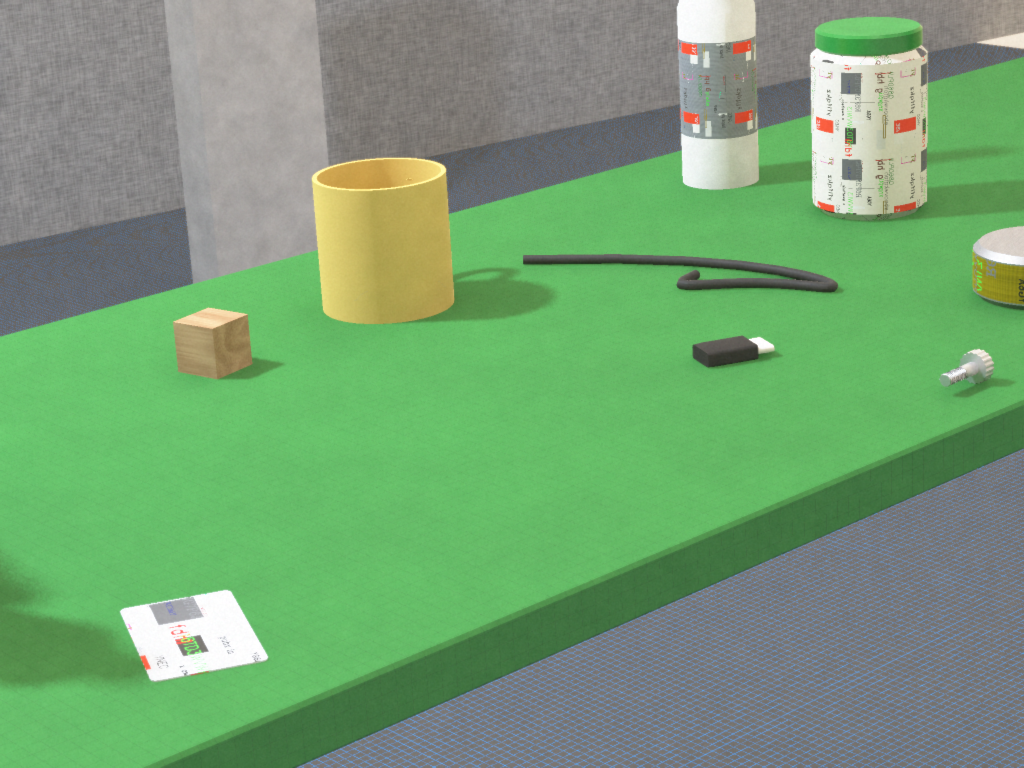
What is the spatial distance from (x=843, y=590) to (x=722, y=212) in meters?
1.514

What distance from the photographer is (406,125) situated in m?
5.712

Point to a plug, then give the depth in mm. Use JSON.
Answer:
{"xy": [730, 350], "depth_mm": 1437}

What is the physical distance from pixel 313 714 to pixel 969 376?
1.664 feet

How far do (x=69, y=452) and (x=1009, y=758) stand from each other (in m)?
1.657

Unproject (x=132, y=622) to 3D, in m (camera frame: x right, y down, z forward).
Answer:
(-0.180, 0.113, 1.125)

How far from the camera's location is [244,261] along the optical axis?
180.30 inches

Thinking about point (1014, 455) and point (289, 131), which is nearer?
point (1014, 455)

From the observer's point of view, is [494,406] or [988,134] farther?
[988,134]

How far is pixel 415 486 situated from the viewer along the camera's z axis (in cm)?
127.6

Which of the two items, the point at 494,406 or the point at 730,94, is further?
the point at 730,94

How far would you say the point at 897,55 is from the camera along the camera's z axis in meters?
1.698

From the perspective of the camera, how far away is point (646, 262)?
165.4 centimetres

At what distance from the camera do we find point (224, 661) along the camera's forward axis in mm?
1078

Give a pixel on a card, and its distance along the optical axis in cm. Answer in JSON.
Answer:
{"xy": [192, 636], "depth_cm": 110.6}

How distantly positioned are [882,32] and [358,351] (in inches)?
18.60

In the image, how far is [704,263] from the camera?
5.378 feet

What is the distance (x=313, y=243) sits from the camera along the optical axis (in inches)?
184.35

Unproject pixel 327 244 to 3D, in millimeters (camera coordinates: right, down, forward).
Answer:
(-122, -92, 1561)
